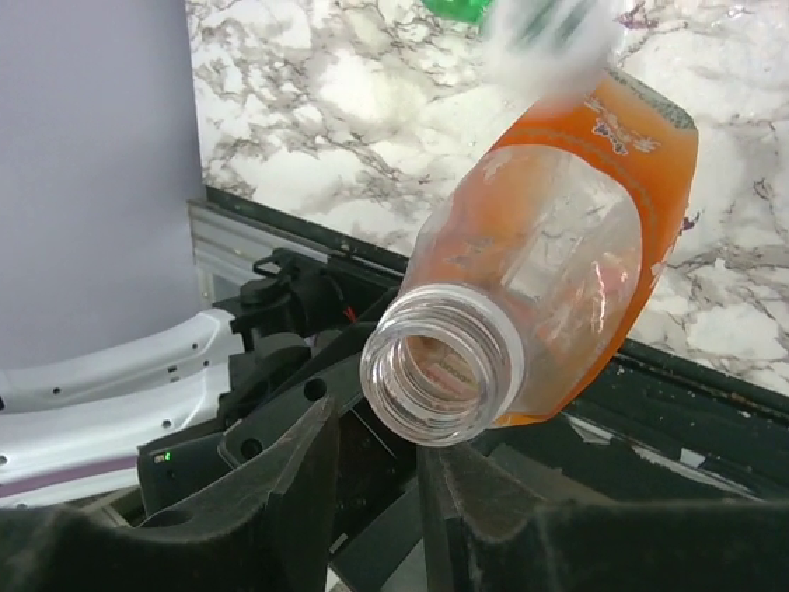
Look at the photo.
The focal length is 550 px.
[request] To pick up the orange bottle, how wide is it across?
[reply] 5.4 cm
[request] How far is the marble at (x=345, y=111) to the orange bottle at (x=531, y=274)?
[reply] 46.4 cm
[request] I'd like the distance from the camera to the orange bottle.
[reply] 11.7 cm
